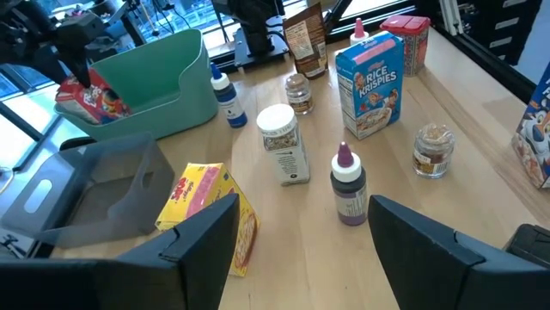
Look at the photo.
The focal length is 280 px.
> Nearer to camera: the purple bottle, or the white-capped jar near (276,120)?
The purple bottle.
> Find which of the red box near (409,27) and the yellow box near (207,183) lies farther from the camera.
The red box.
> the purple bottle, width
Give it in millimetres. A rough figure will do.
33 millimeters.
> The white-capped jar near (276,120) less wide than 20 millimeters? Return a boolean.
False
